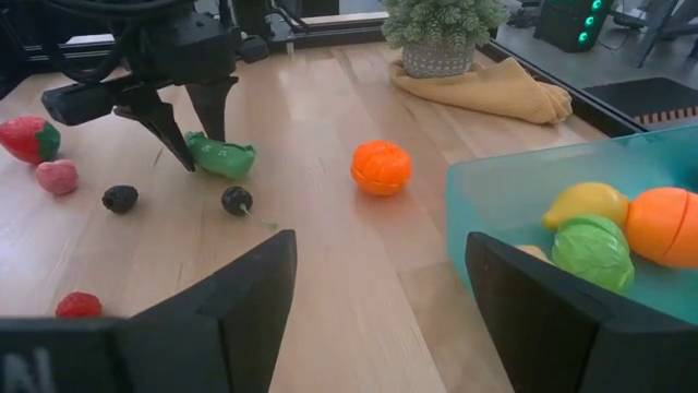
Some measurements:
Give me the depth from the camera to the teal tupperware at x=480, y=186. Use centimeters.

Roughly 25.4 centimeters.

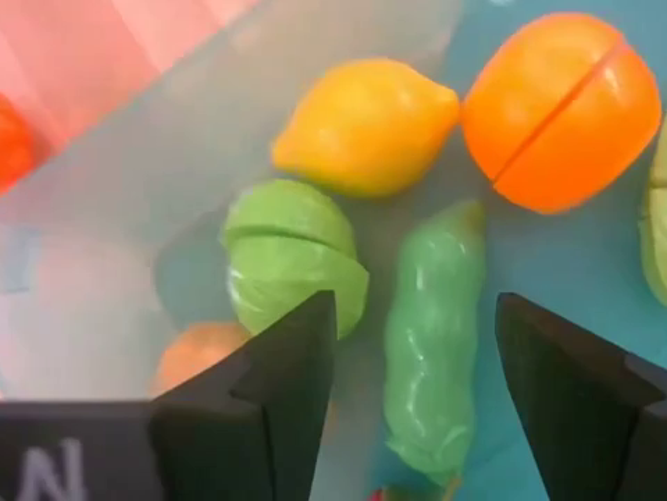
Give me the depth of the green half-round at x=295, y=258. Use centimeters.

Roughly 13.2 centimeters.

